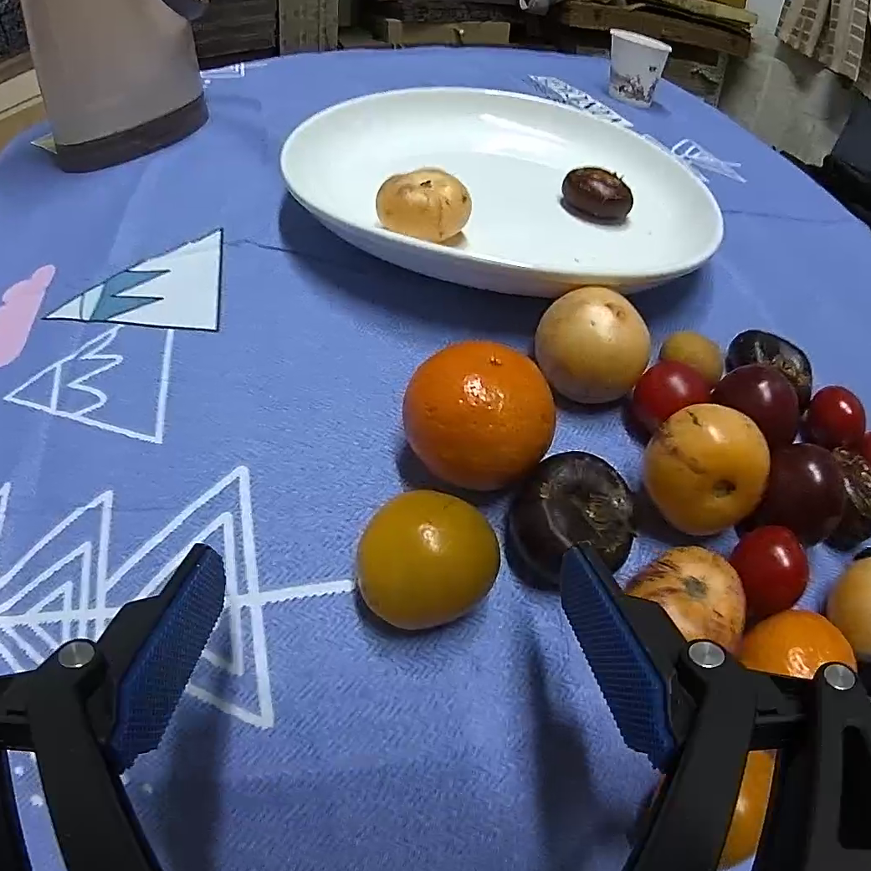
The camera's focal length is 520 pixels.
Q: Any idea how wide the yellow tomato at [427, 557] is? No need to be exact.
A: Best guess: 4 cm.
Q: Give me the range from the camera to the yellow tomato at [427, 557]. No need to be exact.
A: I'd say 12 cm.
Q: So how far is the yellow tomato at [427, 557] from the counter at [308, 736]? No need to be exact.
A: About 6 cm, straight-line.
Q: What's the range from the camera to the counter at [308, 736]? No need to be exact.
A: It's about 12 cm away.
